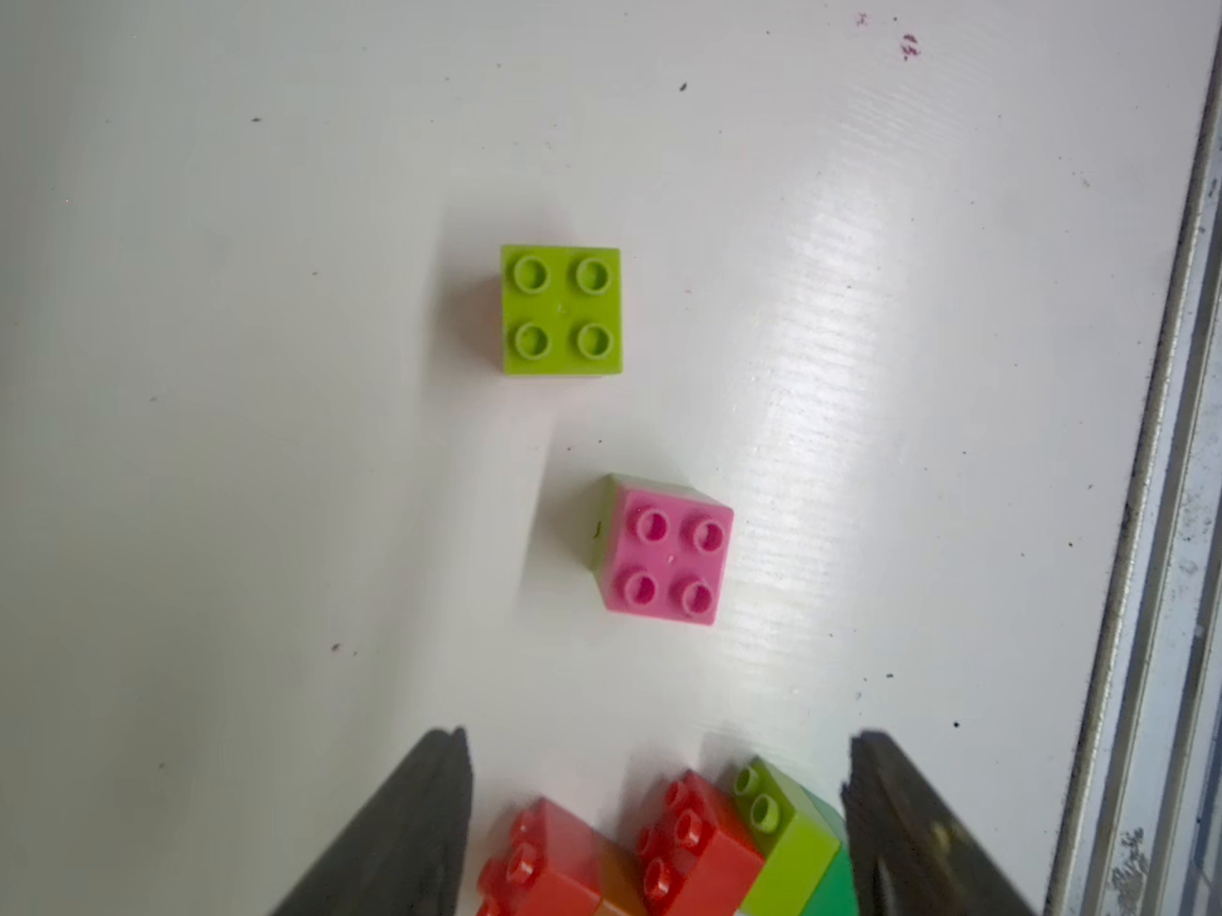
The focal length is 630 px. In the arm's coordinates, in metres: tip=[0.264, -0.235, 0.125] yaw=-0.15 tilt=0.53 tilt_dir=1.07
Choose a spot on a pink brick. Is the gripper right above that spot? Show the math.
Pink brick: pixel (666, 552)
Spot straight below the gripper: (588, 580)
Error right in the picture ~ 0.018 m
Error up in the picture ~ 0.015 m
Picture right, in the arm's axes = (cos(yaw), sin(yaw)) = (cos(-0.15), sin(-0.15)) = (0.989, -0.149)
Picture up, in the arm's axes = (-sin(yaw), cos(yaw)) = (0.149, 0.989)
Move = error right * picture right + error up * picture up = 0.018 * (0.989, -0.149) + 0.015 * (0.149, 0.989) = (0.020, 0.012) m
Target = tip + move = (0.264, -0.235) + (0.020, 0.012) = (0.284, -0.223) m
Length of the move = sqrt(0.020**2 + 0.012**2) = 0.023 m
Lined up (within 0.02 m)? 0.023 >= 0.02, so no
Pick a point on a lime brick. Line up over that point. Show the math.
Lime brick: pixel (561, 310)
Spot straight below the gripper: (588, 580)
Error right in the picture ~ -0.011 m
Error up in the picture ~ 0.076 m
Picture right, in the arm's axes = (cos(yaw), sin(yaw)) = (cos(-0.15), sin(-0.15)) = (0.989, -0.149)
Picture up, in the arm's axes = (-sin(yaw), cos(yaw)) = (0.149, 0.989)
Move = error right * picture right + error up * picture up = -0.011 * (0.989, -0.149) + 0.076 * (0.149, 0.989) = (0.000, 0.077) m
Target = tip + move = (0.264, -0.235) + (0.000, 0.077) = (0.264, -0.158) m
Length of the move = sqrt(0.000**2 + 0.077**2) = 0.077 m
Lined up before moving (within 0.02 m)? 0.077 >= 0.02, so no
